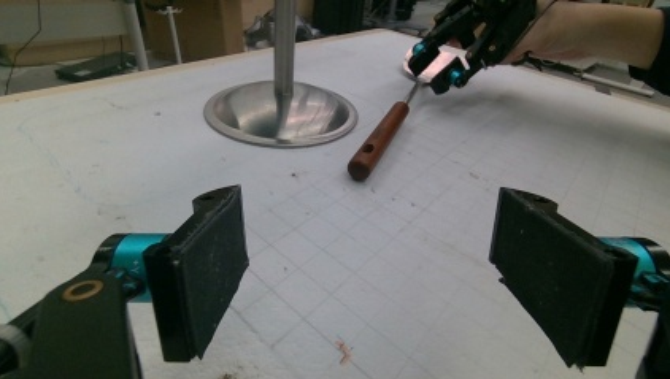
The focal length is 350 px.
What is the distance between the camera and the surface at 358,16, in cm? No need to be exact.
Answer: 230 centimeters or so.
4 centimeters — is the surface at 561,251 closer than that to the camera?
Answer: no
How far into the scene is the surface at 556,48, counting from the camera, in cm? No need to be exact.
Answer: 37 centimeters, roughly.
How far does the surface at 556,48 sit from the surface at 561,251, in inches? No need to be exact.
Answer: 15 inches or so.
